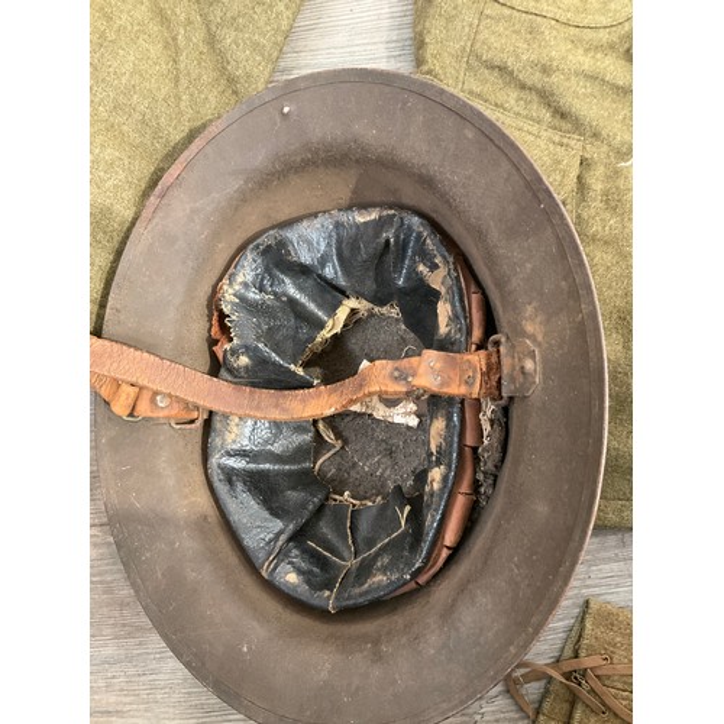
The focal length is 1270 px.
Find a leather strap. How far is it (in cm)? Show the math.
Position in the image: (278, 404)
Edges: (93, 387), (498, 381)
Apparent size = √((498 − 93)² + (387 − 381)²) = 405 px
Real size ≈ 20.4 cm
Distance = focal length × real size ÷ apparent size = 1270 × 20.4 ÷ 405 = 64.0 cm
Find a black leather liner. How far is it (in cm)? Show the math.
Position in the image: (284, 452)
Edges: (316, 605), (348, 209)
Apparent size = √((348 − 316)² + (605 − 209)²) = 397 px
Real size ≈ 21.0 cm
Distance = focal length × real size ÷ apparent size = 1270 × 21.0 ÷ 397 = 67.2 cm
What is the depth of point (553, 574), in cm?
56.0
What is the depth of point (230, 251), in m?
0.677
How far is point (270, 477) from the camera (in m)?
0.687
